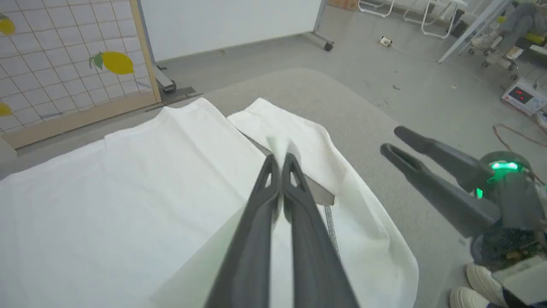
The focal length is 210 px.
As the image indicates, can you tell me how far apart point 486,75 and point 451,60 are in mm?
342

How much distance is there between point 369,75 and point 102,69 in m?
1.401

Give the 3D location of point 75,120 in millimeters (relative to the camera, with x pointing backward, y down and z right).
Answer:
(-685, -87, -668)

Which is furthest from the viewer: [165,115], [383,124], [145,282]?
[383,124]

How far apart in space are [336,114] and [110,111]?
787 millimetres

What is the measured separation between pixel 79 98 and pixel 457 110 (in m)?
1.913

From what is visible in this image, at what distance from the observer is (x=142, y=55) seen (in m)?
0.693

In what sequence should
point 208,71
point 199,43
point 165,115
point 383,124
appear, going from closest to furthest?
point 165,115 → point 383,124 → point 199,43 → point 208,71

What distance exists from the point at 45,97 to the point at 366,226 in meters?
0.889

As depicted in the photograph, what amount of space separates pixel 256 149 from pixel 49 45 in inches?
25.73

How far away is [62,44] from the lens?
0.534m

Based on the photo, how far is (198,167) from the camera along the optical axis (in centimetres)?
28.7

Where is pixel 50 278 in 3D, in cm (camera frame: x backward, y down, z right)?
(-18.0, 12.3, -20.7)

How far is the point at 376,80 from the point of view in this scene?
1341mm

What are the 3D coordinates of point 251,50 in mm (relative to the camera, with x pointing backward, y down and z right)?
(-1295, -599, -127)

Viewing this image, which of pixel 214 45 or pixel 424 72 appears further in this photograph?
pixel 424 72

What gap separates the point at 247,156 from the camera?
314 millimetres

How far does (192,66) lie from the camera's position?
108.2cm

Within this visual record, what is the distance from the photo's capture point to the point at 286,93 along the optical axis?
452mm

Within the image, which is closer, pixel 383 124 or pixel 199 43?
pixel 383 124

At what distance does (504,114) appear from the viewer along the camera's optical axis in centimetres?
140.6

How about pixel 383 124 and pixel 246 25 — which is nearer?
pixel 383 124

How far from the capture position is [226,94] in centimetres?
41.9
